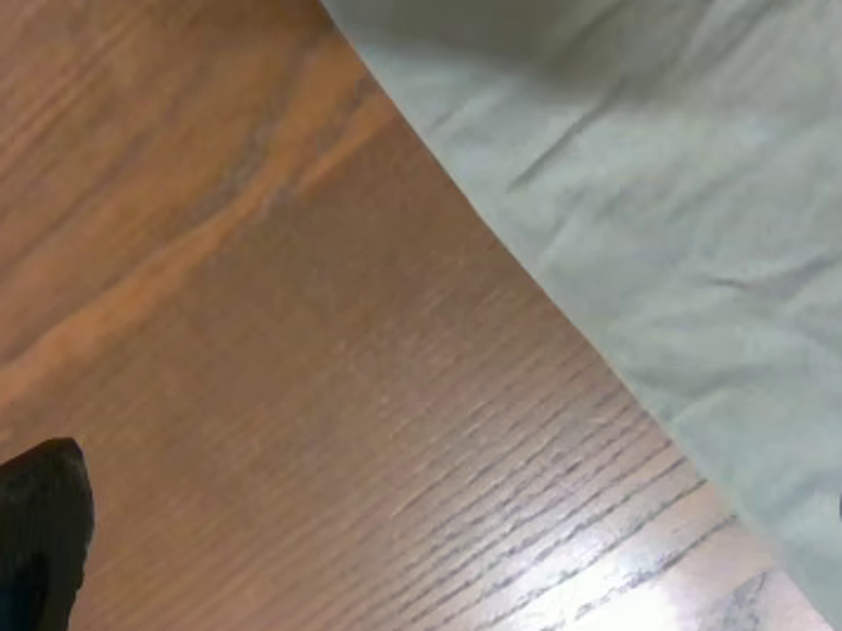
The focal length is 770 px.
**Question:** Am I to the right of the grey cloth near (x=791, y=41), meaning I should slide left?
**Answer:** no

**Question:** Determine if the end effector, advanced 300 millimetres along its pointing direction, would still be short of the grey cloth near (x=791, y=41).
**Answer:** no

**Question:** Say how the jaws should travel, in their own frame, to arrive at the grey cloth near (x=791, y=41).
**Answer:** 89 millimetres to the right, 29 millimetres up, 140 millimetres forward

